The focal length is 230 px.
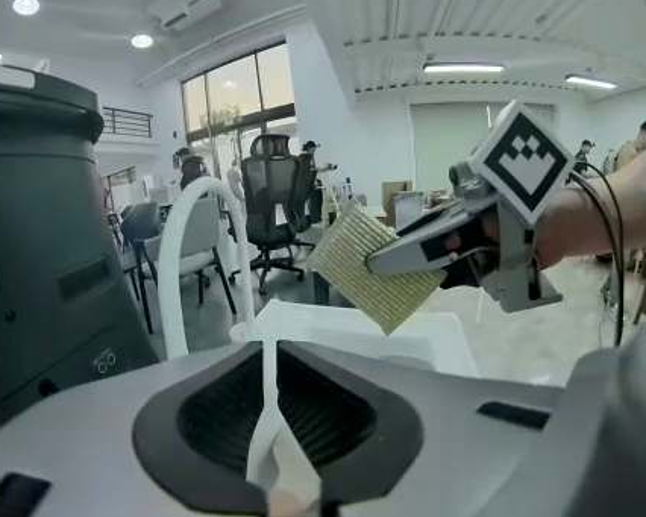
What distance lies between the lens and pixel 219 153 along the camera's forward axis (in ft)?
16.660

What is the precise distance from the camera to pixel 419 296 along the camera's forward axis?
0.229 m

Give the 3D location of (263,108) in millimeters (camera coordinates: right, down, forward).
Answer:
(-1281, -3541, 4569)

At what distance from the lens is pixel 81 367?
22.2 cm

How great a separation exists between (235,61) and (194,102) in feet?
5.211

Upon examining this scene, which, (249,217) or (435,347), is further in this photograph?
(249,217)

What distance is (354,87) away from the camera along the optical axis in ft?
12.667

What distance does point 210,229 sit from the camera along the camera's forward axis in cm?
109.4

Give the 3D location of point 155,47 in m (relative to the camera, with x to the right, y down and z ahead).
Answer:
(-3.790, -5.145, 3.181)

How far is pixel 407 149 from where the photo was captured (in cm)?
453.9

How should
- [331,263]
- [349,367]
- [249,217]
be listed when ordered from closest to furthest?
[349,367]
[331,263]
[249,217]

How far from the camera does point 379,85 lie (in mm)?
4030

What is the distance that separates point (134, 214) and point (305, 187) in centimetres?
163.4

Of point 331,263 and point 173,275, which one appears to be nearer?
point 173,275

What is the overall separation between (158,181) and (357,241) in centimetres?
700.0

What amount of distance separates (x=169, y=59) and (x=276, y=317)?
278.12 inches

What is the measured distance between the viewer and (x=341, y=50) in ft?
7.307

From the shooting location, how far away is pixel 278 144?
1.511 meters

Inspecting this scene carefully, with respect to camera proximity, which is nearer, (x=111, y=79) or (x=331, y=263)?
(x=331, y=263)

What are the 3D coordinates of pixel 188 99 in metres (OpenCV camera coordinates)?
(-3.493, -4.375, 4.623)

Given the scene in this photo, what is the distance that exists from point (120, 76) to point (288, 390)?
7.510 meters

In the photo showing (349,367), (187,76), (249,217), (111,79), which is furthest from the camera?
(187,76)

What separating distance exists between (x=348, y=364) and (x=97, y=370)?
1.452ft
